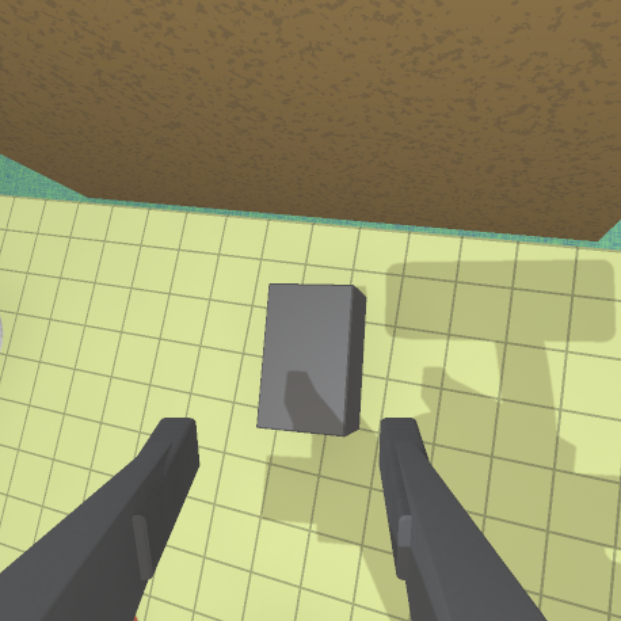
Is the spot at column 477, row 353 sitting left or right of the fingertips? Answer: right
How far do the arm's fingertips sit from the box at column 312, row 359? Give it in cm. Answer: 10.0 centimeters
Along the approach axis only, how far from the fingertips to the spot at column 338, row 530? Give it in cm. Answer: 9.1 centimeters
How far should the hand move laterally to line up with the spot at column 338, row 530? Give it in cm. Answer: right 1.4 centimeters
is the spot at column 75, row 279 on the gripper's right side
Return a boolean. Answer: false
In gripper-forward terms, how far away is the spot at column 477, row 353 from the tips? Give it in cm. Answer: 11.3 centimeters
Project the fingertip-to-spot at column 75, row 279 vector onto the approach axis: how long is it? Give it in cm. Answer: 18.8 centimeters
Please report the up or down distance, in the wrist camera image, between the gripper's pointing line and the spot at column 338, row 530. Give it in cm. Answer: down 11.0 centimeters
